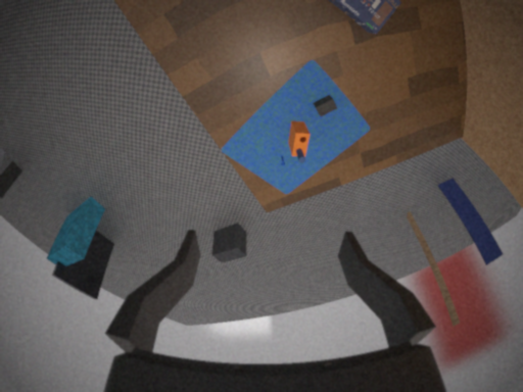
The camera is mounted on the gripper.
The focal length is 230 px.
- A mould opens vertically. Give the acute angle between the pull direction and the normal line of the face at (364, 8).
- 0°
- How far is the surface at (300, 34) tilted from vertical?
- 90°
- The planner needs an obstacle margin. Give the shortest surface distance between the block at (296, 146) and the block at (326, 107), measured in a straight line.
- 3.9 cm
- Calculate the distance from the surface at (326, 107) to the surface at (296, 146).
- 10.9 cm
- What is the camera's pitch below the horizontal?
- 45°
